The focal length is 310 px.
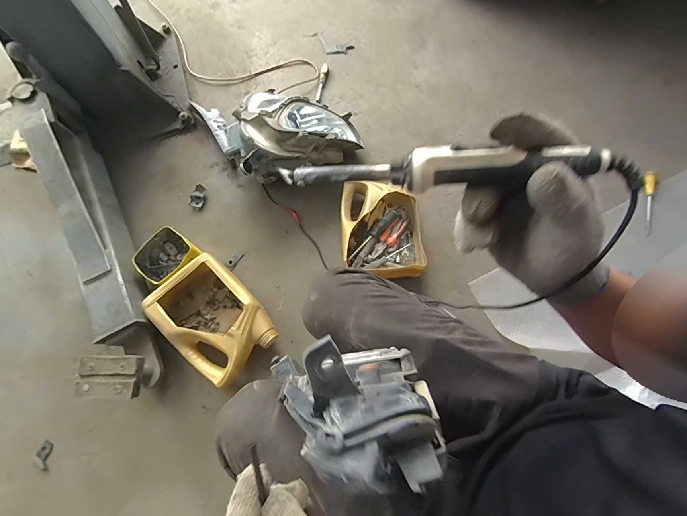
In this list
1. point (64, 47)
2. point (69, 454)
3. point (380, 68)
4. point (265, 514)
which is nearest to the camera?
point (265, 514)

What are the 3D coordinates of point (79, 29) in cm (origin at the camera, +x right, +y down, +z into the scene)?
(-69.0, -59.7, 80.0)

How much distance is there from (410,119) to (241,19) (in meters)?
0.80

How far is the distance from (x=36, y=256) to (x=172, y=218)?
414mm

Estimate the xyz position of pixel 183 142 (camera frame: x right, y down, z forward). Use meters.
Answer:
(-0.529, -0.382, 1.011)

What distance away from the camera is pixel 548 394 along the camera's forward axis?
37.3 centimetres

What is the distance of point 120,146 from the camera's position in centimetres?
98.9

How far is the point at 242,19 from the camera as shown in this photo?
1201 millimetres

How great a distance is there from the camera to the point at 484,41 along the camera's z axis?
111.1 centimetres

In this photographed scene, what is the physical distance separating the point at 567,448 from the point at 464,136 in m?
0.90

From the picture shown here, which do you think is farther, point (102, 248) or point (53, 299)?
point (53, 299)

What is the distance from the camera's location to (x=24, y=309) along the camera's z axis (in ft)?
2.81

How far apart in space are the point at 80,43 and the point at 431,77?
3.419 feet

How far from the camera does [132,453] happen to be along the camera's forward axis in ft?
2.27

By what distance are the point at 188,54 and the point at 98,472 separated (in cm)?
132.9

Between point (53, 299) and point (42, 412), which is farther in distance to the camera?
point (53, 299)

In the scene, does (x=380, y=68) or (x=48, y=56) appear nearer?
(x=48, y=56)

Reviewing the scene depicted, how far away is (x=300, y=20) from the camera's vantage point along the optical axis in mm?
1174

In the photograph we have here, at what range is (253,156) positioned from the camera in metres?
0.78

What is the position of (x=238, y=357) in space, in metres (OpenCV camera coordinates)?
(-0.246, 0.235, 0.718)

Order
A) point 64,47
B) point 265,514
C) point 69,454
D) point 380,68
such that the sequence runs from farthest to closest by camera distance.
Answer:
point 380,68 → point 64,47 → point 69,454 → point 265,514

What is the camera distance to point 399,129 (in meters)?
1.01

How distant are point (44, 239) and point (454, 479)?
1.22 meters
